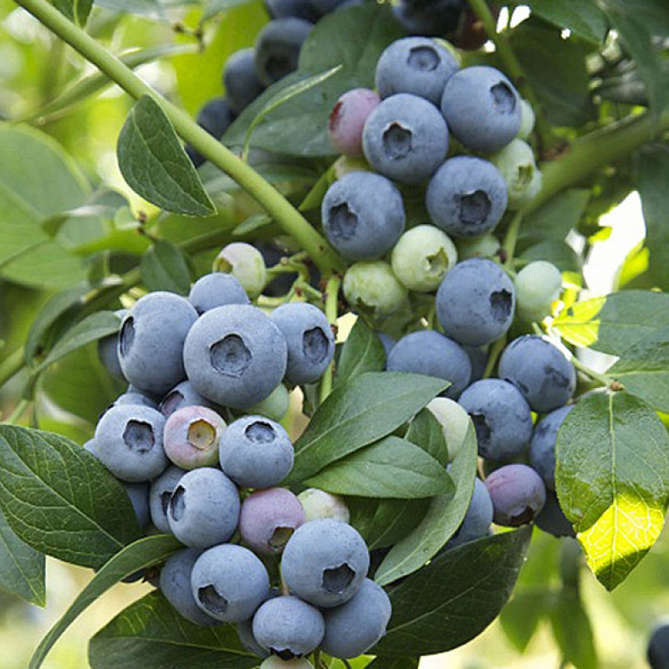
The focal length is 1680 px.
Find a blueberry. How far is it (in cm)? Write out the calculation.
Position in the image: (155, 341)
Edge pixels: (145, 390), (165, 293)
Apparent size = sqrt((165 - 145)**2 + (390 - 293)**2) = 99 px
True size ~ 1.6 cm
Distance = focal length * true size / apparent size = 1680 * 1.6 / 99 = 27.2 cm
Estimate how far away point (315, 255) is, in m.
0.304
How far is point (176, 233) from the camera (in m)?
0.363
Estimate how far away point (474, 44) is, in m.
0.350
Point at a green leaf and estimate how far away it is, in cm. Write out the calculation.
Position in the image: (436, 518)
Edge pixels: (385, 584), (474, 433)
Apparent size = sqrt((474 - 385)**2 + (584 - 433)**2) = 175 px
True size ~ 2.7 cm
Distance = focal length * true size / apparent size = 1680 * 2.7 / 175 = 25.9 cm
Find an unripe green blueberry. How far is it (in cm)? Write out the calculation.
Position in the image: (423, 257)
Edge pixels: (405, 285), (441, 230)
Apparent size = sqrt((441 - 405)**2 + (285 - 230)**2) = 66 px
True size ~ 1.2 cm
Distance = focal length * true size / apparent size = 1680 * 1.2 / 66 = 30.5 cm
